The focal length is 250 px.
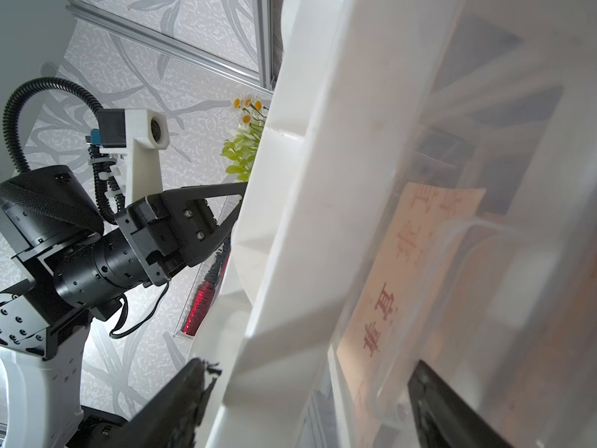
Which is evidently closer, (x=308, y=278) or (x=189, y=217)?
(x=308, y=278)

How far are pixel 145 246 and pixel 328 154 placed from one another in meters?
0.190

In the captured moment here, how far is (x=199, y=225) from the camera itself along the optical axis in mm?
232

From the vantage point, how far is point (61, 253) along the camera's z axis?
0.244 meters

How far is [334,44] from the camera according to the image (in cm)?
6.4

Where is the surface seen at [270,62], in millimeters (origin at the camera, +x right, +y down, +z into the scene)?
(-67, -362, 610)

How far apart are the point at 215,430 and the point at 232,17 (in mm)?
688

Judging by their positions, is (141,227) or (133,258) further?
(133,258)

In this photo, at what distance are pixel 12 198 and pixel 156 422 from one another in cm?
25.7

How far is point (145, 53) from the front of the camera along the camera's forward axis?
2.352 ft

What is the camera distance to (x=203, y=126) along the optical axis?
2.370 feet

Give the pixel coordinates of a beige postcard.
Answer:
(399, 271)

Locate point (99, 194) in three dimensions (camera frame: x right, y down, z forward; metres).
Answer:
(-0.197, -0.027, 0.254)

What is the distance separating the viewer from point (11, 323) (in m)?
0.237

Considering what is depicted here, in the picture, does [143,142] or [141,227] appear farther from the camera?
[143,142]

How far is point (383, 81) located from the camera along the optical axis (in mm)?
66

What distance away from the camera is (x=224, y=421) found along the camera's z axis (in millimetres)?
84

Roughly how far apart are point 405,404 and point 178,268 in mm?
196
